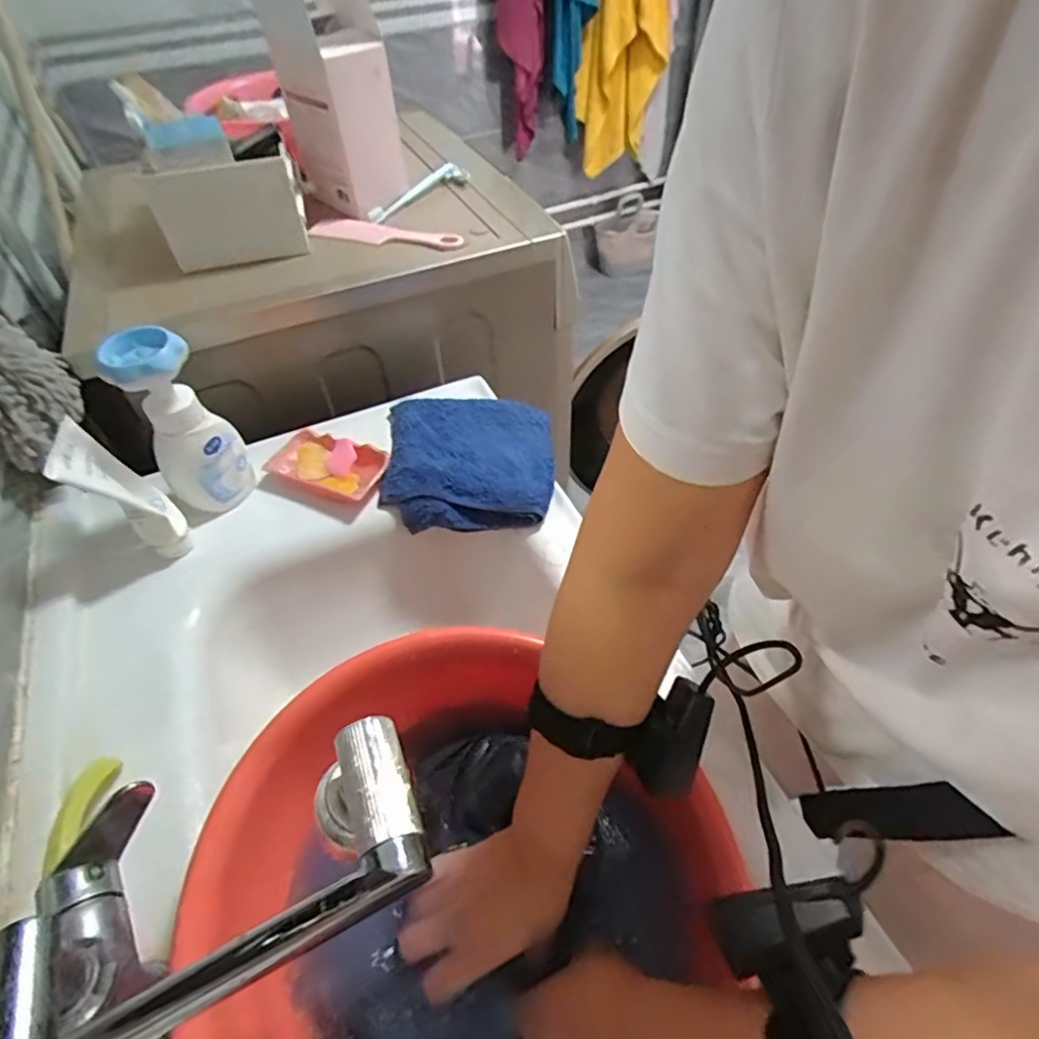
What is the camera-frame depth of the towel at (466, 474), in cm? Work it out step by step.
Edges: (380, 480), (555, 480)
True size across the view ≈ 19.6 cm
Size in pixels = 555 - 380 = 175 px
Focal length ≈ 600 px
Distance = focal length × true size / size in pixels = 600 × 19.6 / 175 = 67.2 cm
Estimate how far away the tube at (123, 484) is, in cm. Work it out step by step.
Edges: (53, 442), (186, 536)
True size across the view ≈ 14.8 cm
Size in pixels = √((186 - 53)² + (536 - 442)²) = 163 px
Distance = focal length × true size / size in pixels = 600 × 14.8 / 163 = 54.5 cm
